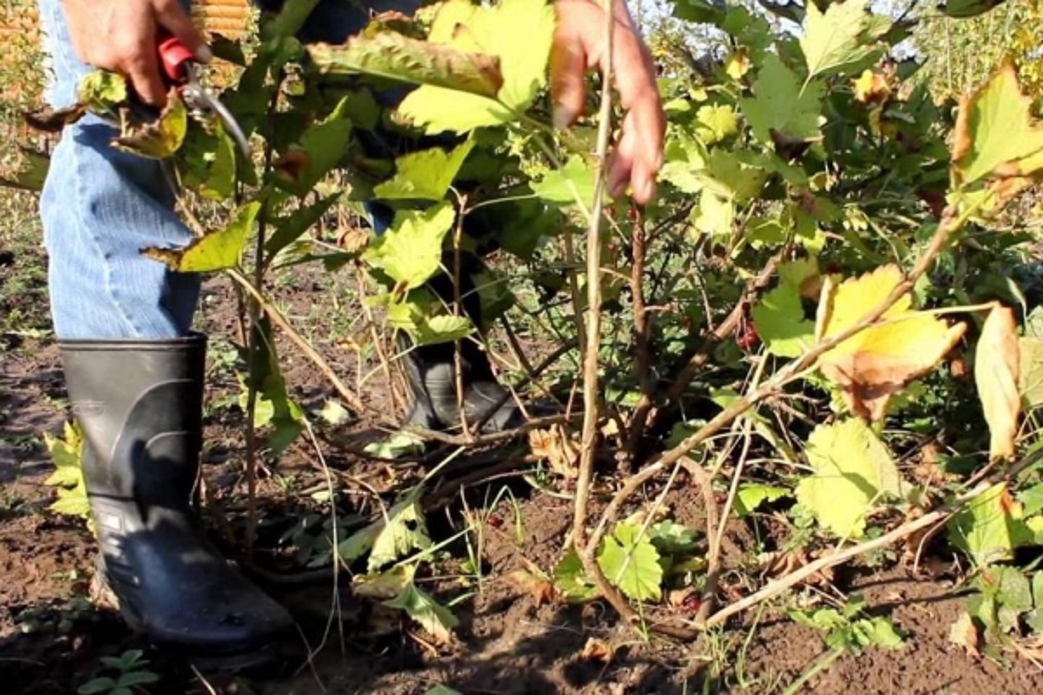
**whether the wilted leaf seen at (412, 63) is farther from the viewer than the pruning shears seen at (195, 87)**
no

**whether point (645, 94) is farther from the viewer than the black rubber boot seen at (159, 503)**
no

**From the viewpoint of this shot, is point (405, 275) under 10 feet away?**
yes

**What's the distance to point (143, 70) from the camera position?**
5.2 feet

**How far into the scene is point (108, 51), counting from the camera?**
5.2 feet

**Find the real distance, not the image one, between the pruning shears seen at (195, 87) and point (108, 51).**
0.3 feet

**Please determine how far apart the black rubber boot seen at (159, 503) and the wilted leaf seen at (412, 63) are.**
2.2 feet

